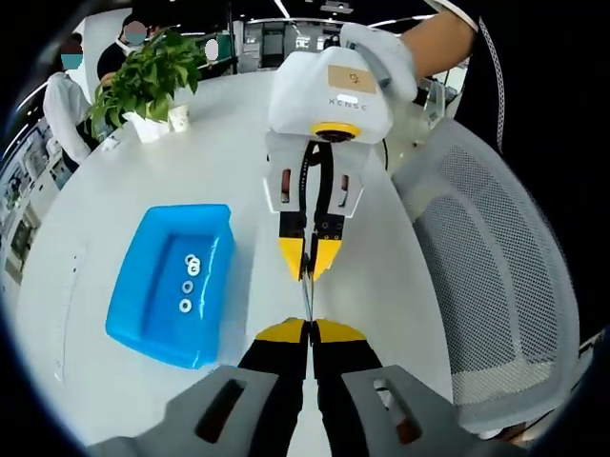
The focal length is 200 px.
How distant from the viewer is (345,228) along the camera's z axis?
0.261m

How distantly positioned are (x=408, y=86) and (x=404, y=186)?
10.77 inches

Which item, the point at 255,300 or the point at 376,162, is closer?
the point at 255,300

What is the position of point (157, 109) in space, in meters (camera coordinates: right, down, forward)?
(-0.379, -0.300, 0.327)

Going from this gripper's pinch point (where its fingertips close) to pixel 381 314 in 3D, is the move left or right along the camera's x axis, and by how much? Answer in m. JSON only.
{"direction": "right", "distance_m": 0.073}

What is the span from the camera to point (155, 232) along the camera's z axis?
0.205 m

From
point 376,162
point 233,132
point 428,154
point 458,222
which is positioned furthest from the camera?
point 233,132

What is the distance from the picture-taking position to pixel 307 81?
0.078 meters

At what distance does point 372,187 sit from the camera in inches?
12.62

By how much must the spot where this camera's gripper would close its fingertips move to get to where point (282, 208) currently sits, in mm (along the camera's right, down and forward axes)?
(-25, -75, 43)

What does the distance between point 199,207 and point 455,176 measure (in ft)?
1.151

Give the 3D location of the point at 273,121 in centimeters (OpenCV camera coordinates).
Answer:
(-2.1, -6.4, 10.5)

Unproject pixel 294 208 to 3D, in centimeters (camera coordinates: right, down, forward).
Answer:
(-1.2, -1.7, 15.9)

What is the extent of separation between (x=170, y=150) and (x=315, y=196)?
0.386 m

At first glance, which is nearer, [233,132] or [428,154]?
[428,154]

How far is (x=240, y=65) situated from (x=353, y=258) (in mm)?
4352

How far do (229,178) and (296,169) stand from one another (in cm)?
20.8

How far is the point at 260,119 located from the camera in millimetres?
479

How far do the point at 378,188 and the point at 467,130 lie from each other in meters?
0.185

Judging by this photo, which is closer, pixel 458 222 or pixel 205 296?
pixel 205 296

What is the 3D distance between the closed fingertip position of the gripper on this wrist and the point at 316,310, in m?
0.081

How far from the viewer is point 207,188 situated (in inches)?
11.65

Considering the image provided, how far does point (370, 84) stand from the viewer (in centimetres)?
7.7

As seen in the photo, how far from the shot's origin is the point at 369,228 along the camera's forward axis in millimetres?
265

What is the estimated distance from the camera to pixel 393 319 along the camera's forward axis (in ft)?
0.617

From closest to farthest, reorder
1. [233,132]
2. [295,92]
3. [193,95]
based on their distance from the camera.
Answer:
[295,92]
[233,132]
[193,95]

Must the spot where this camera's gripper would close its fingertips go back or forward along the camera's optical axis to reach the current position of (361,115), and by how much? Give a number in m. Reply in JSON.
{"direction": "back", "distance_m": 0.033}
